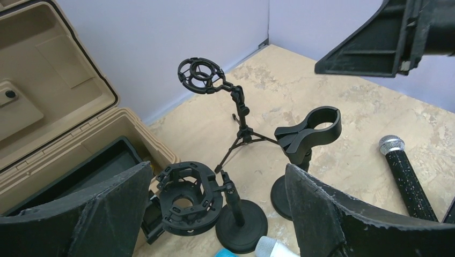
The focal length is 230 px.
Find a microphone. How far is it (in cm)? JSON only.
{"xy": [416, 201], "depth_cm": 44.0}
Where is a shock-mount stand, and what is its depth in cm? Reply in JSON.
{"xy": [195, 66], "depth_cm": 47.4}
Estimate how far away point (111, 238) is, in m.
0.09
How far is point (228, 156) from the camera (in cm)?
60.5
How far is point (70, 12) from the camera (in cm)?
46.4
